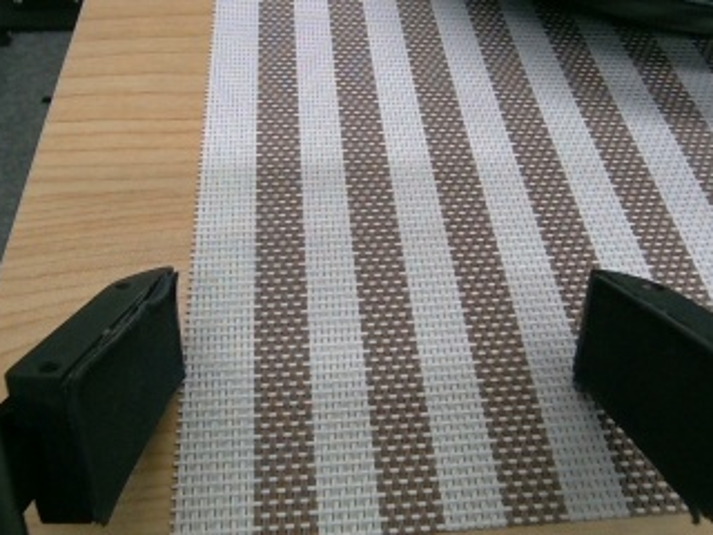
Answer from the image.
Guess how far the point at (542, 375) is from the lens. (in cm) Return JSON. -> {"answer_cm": 10.1}
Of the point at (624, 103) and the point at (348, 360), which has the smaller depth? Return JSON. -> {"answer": "point at (348, 360)"}
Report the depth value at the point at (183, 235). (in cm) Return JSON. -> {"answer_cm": 11.4}
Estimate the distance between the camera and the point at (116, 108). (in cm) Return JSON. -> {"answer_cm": 13.3}
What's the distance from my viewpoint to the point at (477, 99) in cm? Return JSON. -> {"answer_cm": 13.9}
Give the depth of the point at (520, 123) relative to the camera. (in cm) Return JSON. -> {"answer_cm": 13.5}
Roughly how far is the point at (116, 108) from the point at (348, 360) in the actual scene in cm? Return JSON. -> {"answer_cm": 9.7}
